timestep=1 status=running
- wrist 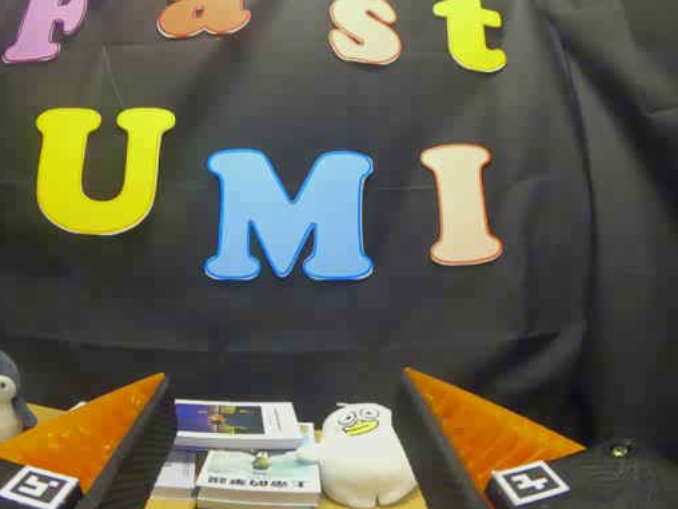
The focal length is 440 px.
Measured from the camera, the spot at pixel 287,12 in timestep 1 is 97.0 cm away.
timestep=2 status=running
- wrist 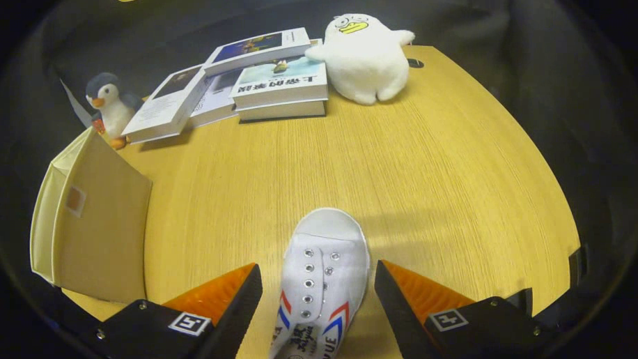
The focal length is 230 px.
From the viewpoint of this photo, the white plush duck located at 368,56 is 31.2 cm away.
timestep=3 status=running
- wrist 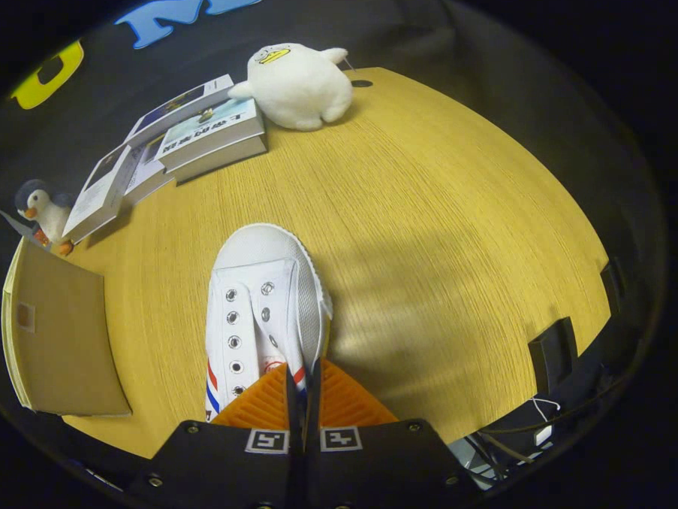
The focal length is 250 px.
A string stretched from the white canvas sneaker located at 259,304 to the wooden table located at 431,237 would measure 17.5 cm.
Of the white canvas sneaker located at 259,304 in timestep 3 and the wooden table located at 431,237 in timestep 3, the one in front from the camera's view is the white canvas sneaker.
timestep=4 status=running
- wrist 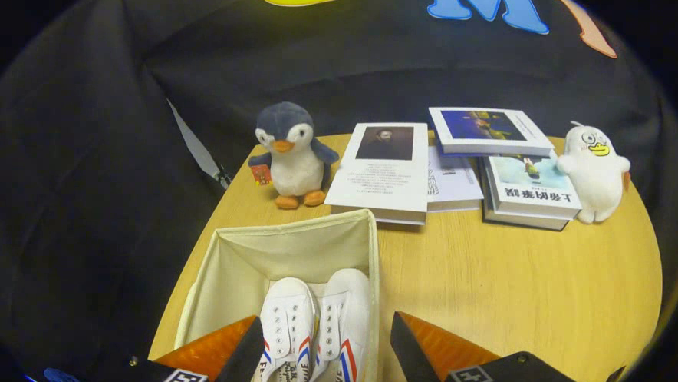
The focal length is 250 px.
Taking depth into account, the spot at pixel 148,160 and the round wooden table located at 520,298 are 108.9 cm apart.
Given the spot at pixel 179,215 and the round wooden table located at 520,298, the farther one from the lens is the spot at pixel 179,215.
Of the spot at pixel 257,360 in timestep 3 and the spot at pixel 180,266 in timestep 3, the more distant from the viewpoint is the spot at pixel 180,266 in timestep 3.
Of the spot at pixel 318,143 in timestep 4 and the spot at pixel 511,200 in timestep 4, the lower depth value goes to the spot at pixel 511,200 in timestep 4.
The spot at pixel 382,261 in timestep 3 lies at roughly 22.7 cm from the camera.
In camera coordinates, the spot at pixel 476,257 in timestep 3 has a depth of 21.6 cm.
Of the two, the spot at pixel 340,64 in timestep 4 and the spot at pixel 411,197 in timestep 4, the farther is the spot at pixel 340,64 in timestep 4.
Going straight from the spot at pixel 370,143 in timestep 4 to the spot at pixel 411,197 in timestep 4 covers 19.8 cm.
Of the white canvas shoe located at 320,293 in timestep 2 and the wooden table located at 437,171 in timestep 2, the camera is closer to the white canvas shoe.
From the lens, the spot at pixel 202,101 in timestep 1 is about 92.5 cm away.
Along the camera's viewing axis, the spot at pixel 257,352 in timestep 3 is 12.8 cm out.
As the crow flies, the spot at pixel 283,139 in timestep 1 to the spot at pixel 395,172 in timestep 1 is 27.1 cm.
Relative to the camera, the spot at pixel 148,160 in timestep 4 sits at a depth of 70.5 cm.
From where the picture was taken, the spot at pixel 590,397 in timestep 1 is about 89.0 cm away.
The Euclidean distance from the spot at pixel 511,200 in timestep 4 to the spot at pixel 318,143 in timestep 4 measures 36.1 cm.
